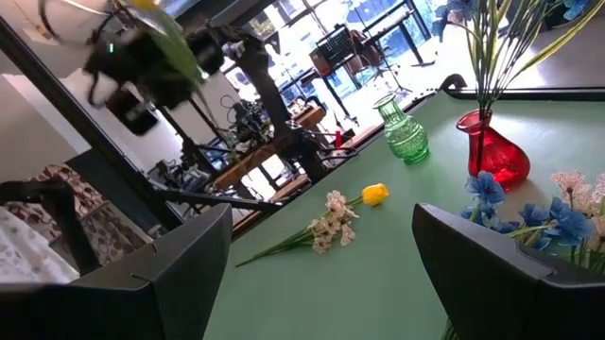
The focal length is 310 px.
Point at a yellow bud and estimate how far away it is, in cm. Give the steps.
Position in the image: (374, 193)
Edge pixels: (362, 199), (387, 190)
Span in the image = √((387 − 362)² + (199 − 190)²) = 27 px
Physical span ≈ 4.6 cm
Distance = focal length × physical span ÷ span in the image = 310 × 4.6 ÷ 27 = 52.8 cm
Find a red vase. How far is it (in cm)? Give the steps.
Position in the image: (505, 161)
Edge pixels: (458, 121), (517, 184)
Span in the image = √((517 − 458)² + (184 − 121)²) = 86 px
Physical span ≈ 10.5 cm
Distance = focal length × physical span ÷ span in the image = 310 × 10.5 ÷ 86 = 37.8 cm
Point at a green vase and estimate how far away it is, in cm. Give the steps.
Position in the image: (406, 137)
Edge pixels: (383, 98), (420, 161)
Span in the image = √((420 − 383)² + (161 − 98)²) = 73 px
Physical span ≈ 13.7 cm
Distance = focal length × physical span ÷ span in the image = 310 × 13.7 ÷ 73 = 58.2 cm
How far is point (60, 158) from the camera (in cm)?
345.7
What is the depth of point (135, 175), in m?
0.72
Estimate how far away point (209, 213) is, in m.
0.10
